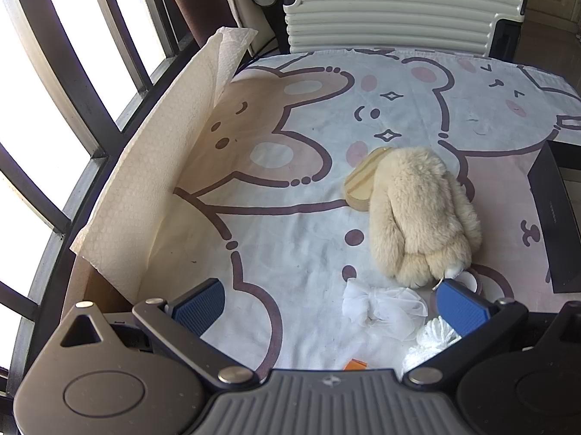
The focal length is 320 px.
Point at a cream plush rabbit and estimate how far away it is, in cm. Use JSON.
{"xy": [422, 210], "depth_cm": 29.3}
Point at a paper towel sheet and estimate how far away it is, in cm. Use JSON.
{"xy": [158, 160], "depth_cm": 33.4}
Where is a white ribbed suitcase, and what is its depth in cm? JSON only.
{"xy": [396, 4], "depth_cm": 51.1}
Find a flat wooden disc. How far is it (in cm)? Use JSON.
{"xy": [363, 181], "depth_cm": 37.7}
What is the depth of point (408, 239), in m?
0.300
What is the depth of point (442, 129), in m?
0.451
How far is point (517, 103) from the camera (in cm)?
48.8
